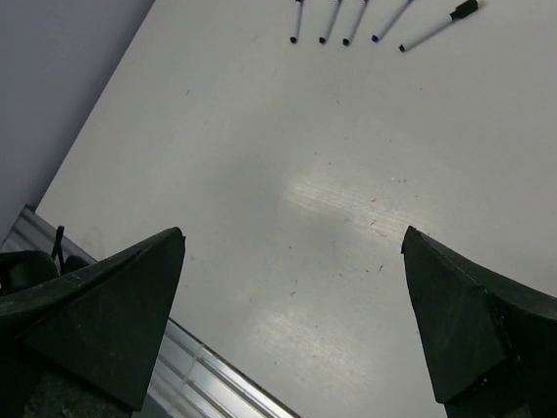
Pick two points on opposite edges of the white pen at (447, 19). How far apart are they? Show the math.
Real size ≈ 10.6 cm
Edge pixels: (400, 48), (477, 2)
Size in the image = √((477 − 400)² + (48 − 2)²) = 90 px
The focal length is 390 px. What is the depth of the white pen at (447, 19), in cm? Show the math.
Distance = focal length × real size ÷ size in the image = 390 × 10.6 ÷ 90 = 45.9 cm
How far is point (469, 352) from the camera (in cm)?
9.2
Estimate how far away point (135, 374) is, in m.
0.11
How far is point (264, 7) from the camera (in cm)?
63.7
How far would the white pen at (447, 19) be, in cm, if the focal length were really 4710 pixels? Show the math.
Distance = focal length × real size ÷ size in the image = 4710 × 10.6 ÷ 90 = 554.7 cm
